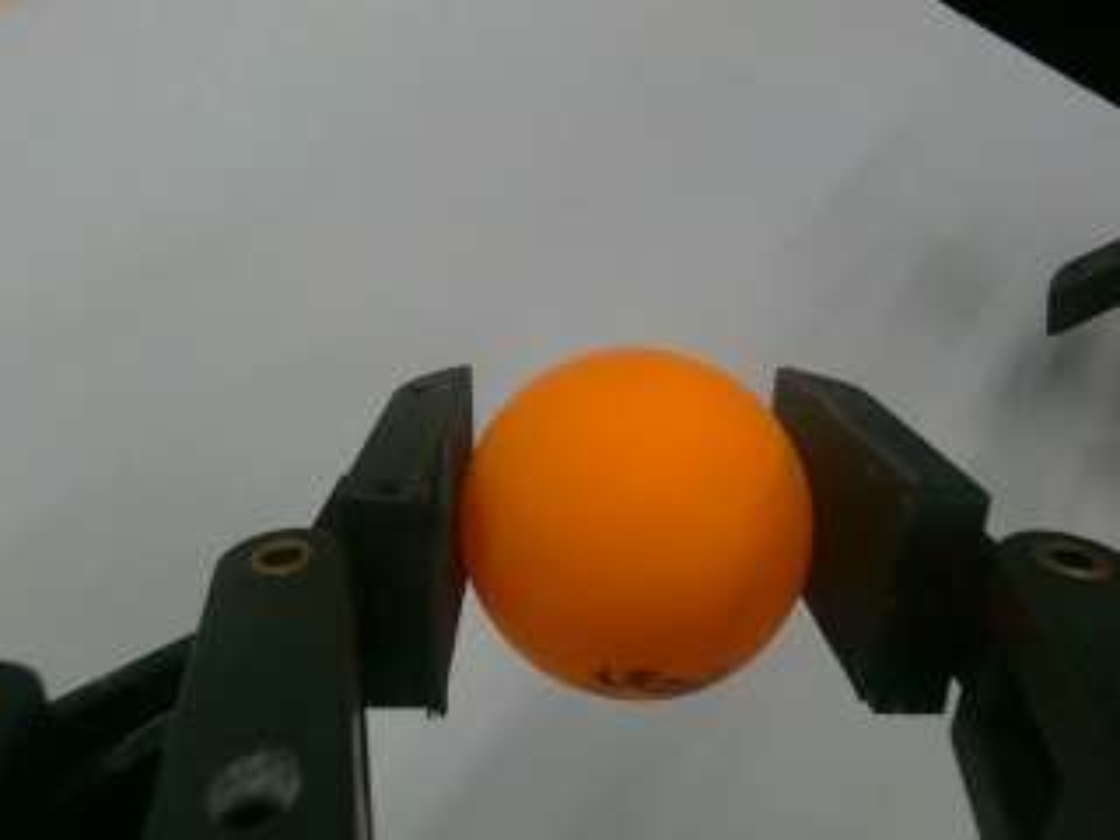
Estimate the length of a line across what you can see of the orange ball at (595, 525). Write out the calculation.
True span ~ 4.0 cm
Opposite edges: (463, 525), (810, 525)
Apparent span = 810 - 463 = 347 px
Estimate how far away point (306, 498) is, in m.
0.20
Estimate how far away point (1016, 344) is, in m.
0.28
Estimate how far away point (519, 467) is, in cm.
8.6
